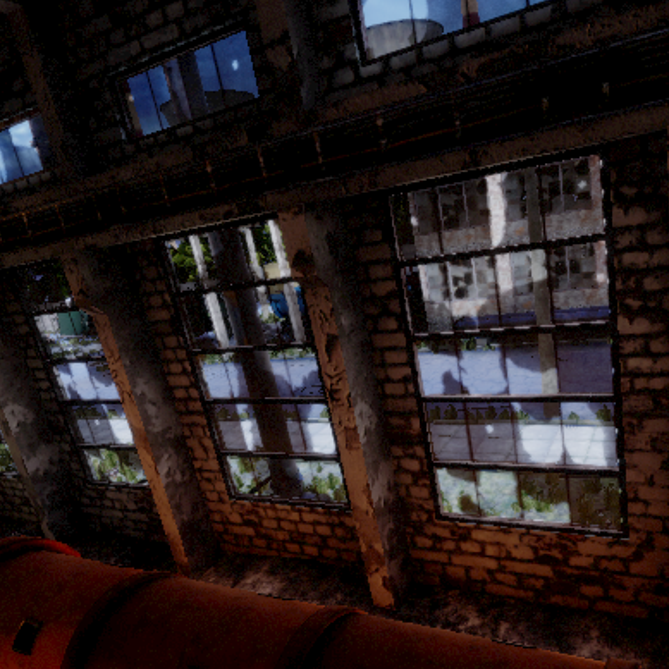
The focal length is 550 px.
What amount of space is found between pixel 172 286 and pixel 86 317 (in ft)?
183

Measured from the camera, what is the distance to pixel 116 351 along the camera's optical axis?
10.2m

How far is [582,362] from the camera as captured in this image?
20.4 meters

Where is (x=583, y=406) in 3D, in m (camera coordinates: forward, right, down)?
(16.18, 7.77, 2.25)

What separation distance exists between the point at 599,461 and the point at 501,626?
6.56m

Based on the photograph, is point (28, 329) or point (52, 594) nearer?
point (52, 594)

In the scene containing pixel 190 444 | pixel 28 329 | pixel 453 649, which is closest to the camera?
pixel 453 649

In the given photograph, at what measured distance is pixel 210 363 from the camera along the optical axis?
3451 centimetres

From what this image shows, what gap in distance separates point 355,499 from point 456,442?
8067mm

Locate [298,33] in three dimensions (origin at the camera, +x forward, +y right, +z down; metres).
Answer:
(7.40, -0.40, -3.72)

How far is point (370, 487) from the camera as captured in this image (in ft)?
26.5

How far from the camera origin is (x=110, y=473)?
748 inches

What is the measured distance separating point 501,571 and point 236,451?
5341mm

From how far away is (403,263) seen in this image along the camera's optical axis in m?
7.77

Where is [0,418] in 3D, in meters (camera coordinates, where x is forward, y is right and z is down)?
(13.00, -7.31, 1.95)

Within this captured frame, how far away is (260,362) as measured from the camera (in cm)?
1117

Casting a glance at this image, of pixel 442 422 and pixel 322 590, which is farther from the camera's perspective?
pixel 442 422

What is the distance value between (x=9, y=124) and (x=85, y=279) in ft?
12.5

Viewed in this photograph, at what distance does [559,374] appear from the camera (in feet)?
64.4

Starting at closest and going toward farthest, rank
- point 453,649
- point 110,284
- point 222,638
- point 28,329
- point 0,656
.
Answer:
point 453,649 → point 222,638 → point 0,656 → point 110,284 → point 28,329

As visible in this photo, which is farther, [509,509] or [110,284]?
[509,509]

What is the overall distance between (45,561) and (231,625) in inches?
160

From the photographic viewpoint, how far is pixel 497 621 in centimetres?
779
